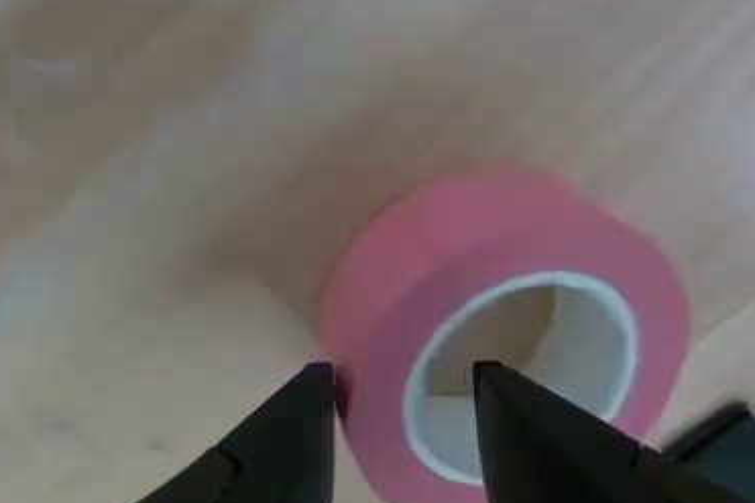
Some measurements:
<question>How far does the pink roll lie from the point of view of this shot?
A: 204mm B: 95mm</question>
<answer>B: 95mm</answer>
<question>The gripper should point straight at the pink roll. How far must it move in each in-plane direction?
A: right: 12mm, then up: 27mm B: right: 12mm, then down: 27mm</question>
<answer>A: right: 12mm, then up: 27mm</answer>
